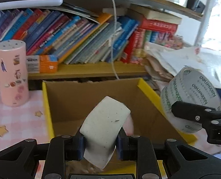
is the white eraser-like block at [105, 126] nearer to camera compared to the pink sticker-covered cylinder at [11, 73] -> Yes.
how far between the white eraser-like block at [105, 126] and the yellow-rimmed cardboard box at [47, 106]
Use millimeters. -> 173 millimeters.
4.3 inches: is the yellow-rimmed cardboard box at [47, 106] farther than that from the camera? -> Yes.
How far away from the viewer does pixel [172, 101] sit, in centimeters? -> 19.0 centimeters.
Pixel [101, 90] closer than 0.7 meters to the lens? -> Yes.
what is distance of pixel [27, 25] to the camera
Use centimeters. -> 44.5 centimeters.
